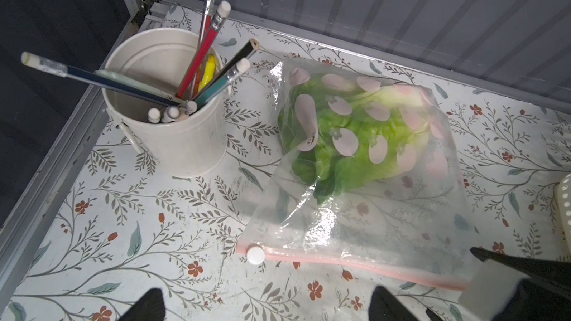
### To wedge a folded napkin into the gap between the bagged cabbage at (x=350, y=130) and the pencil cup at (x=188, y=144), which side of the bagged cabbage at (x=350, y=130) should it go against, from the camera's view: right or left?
left

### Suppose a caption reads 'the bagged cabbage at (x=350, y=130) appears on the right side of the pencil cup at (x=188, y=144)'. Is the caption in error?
no

